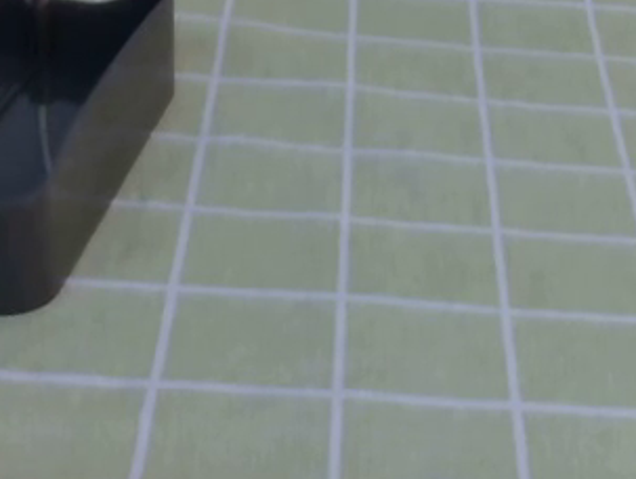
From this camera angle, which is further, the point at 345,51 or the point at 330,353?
the point at 345,51

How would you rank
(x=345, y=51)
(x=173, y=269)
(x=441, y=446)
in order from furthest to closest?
(x=345, y=51) > (x=173, y=269) > (x=441, y=446)

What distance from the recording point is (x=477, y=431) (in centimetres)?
32.7

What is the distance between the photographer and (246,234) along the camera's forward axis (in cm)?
38.7

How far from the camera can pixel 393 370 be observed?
1.126 feet

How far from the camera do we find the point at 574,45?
496mm

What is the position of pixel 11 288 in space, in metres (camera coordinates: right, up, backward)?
(-0.081, -0.014, -0.348)

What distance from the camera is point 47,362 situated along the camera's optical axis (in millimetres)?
337

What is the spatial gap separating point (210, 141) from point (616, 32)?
0.589 feet

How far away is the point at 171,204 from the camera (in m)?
0.396

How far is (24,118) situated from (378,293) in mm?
138

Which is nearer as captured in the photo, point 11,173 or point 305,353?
point 305,353

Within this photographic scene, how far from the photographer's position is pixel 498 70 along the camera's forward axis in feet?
1.561

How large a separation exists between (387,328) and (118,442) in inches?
3.28

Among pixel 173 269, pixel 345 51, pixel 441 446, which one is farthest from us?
pixel 345 51

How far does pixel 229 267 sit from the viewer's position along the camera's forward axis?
374 mm

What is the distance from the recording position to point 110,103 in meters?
0.388

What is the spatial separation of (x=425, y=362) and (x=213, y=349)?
0.058m

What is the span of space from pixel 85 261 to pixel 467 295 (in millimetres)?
110

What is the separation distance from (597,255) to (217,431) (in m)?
0.139

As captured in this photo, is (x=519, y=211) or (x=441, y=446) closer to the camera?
(x=441, y=446)

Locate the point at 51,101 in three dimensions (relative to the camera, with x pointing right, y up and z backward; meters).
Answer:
(-0.088, 0.045, -0.438)

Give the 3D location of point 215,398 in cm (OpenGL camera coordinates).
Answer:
(-2.7, -4.1, -33.0)
